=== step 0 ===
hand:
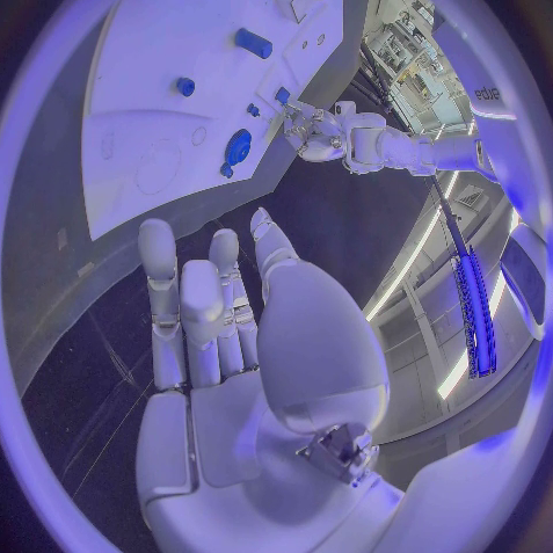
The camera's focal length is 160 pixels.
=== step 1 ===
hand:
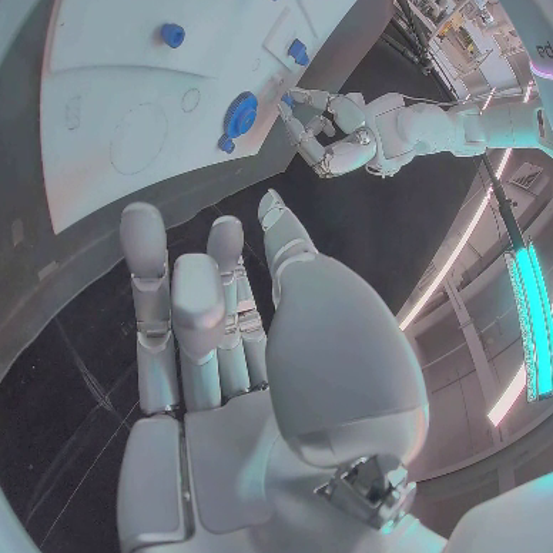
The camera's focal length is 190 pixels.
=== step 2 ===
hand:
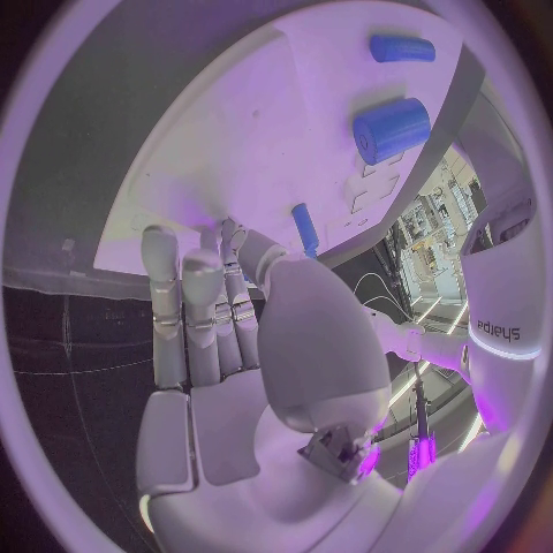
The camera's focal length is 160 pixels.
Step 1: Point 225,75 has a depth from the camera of 17cm.
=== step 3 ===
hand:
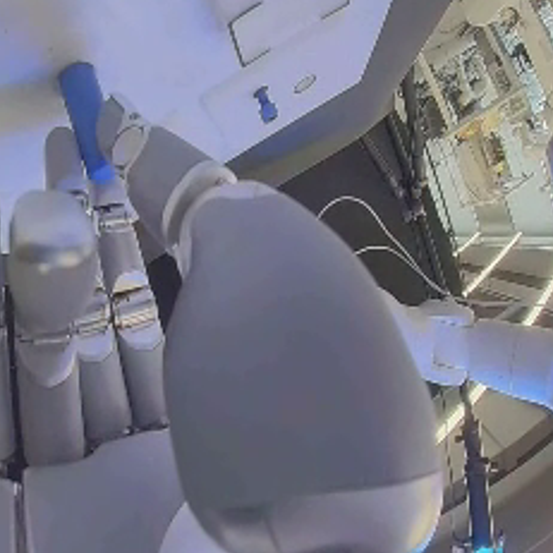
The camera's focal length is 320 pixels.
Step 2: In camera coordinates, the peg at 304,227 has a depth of 14cm.
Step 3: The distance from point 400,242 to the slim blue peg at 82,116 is 77cm.
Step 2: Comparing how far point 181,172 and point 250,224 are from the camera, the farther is point 250,224.
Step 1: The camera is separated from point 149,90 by 11cm.
